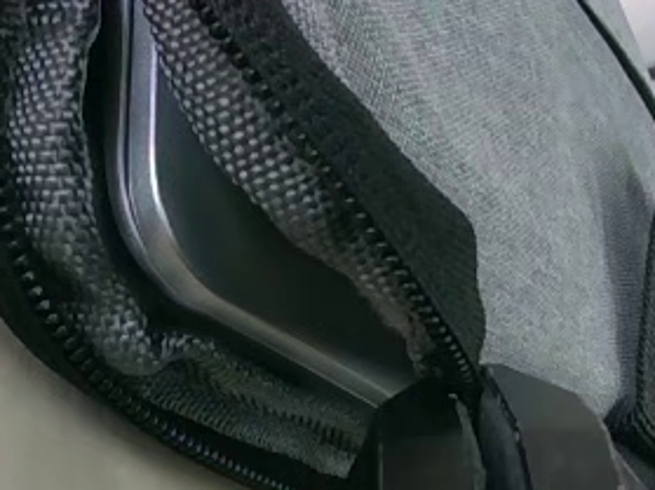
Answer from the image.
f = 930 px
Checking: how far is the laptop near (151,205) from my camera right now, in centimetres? Estimated at 9.6 centimetres.
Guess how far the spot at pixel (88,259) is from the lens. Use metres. Maybe 0.099 metres.
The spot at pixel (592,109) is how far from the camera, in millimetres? The camera is 211 millimetres from the spot at pixel (592,109).
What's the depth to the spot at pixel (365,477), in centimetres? 7.2 centimetres, roughly.
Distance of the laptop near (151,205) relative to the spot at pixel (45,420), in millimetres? 28 millimetres
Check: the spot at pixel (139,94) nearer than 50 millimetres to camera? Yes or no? no
